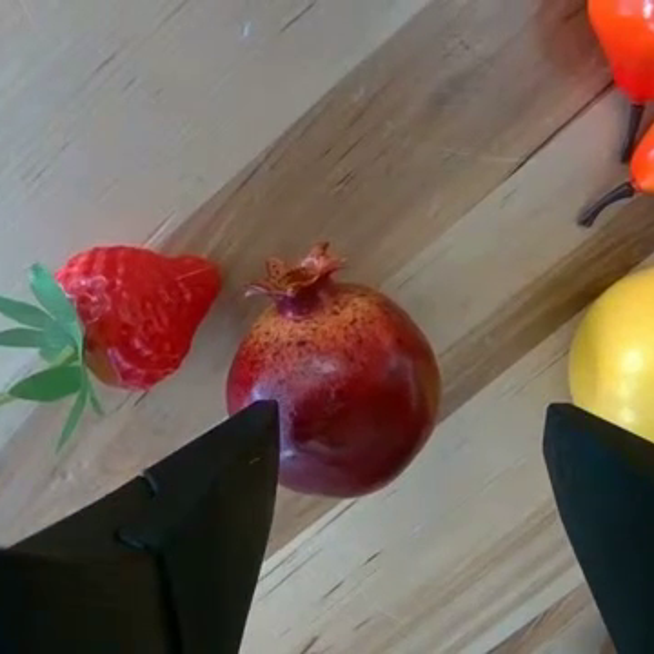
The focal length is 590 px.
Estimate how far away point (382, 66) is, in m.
0.132
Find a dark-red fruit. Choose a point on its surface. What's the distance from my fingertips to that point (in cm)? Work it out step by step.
Where the fingertips would meet: pixel (410, 434), depth ≈ 11.0 cm
Dark-red fruit: pixel (329, 393), depth ≈ 11.4 cm
Forward = object depth - fingertip depth = 11.4 - 11.0 = 0.4 cm
Right of the fingertips ≈ -1.5 cm
Down from the fingertips ≈ -0.7 cm
Straight-line distance = √(forward² + right² + down²) = √(0.4² + (-1.5)² + (-0.7)²) = 1.7 cm
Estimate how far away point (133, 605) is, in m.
0.051
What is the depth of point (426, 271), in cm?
15.2
